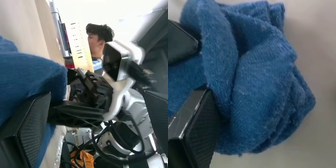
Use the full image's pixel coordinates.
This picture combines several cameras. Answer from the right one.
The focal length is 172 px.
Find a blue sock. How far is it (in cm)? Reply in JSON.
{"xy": [251, 79], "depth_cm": 8.0}
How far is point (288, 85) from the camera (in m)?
0.08
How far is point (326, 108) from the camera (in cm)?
10.2
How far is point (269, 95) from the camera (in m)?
0.07
